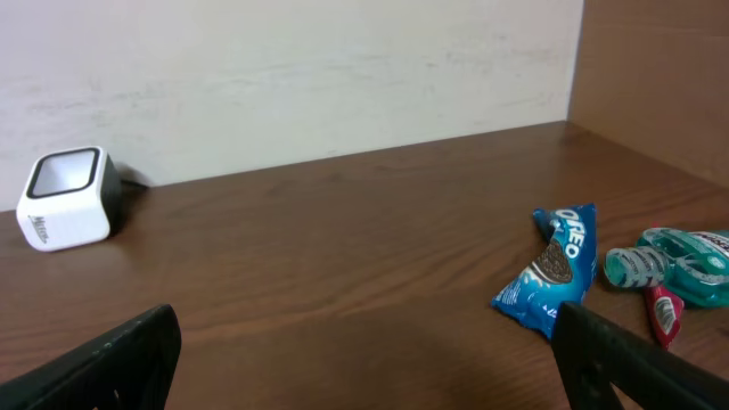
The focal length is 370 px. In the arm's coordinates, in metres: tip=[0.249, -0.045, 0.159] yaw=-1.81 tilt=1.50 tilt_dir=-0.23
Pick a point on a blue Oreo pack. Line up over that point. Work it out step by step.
Blue Oreo pack: at (555, 279)
Going straight down, the gripper lands: below the image
Offset right in the image: about 0.140 m
Offset up in the image: about 0.165 m
Image right, in the arm's axes = (cos(yaw), sin(yaw)) = (cos(-1.81), sin(-1.81)) = (-0.237, -0.972)
Image up, in the arm's axes = (-sin(yaw), cos(yaw)) = (0.972, -0.237)
Move = offset right * image right + offset up * image up = 0.140 * (-0.237, -0.972) + 0.165 * (0.972, -0.237) = (0.127, -0.175) m
New position = tip + move = (0.249, -0.045) + (0.127, -0.175) = (0.376, -0.220) m
Length of the move = sqrt(0.127^2 + (-0.175)^2) = 0.216 m
Lined up to begin with (within 0.02 m)? 0.216 >= 0.02, so no
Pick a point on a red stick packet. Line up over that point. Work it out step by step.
Red stick packet: at (664, 303)
Going straight down, the gripper lands: below the image
Offset right in the image: about 0.216 m
Offset up in the image: about 0.145 m
Image right, in the arm's axes = (cos(yaw), sin(yaw)) = (cos(-1.81), sin(-1.81)) = (-0.237, -0.972)
Image up, in the arm's axes = (-sin(yaw), cos(yaw)) = (0.972, -0.237)
Move = offset right * image right + offset up * image up = 0.216 * (-0.237, -0.972) + 0.145 * (0.972, -0.237) = (0.090, -0.244) m
New position = tip + move = (0.249, -0.045) + (0.090, -0.244) = (0.339, -0.289) m
Length of the move = sqrt(0.090^2 + (-0.244)^2) = 0.260 m
Lined up to begin with (within 0.02 m)? 0.260 >= 0.02, so no
